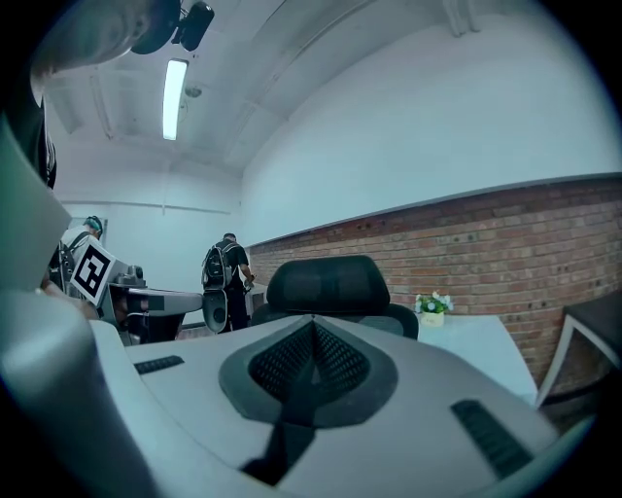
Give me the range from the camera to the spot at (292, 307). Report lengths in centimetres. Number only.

42.7

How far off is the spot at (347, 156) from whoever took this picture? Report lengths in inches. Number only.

38.6

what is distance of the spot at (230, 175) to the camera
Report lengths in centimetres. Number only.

264.2

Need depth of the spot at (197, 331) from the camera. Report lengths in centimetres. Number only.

192.4

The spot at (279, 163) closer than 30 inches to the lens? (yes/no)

No.

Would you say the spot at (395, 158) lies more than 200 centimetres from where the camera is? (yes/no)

No.

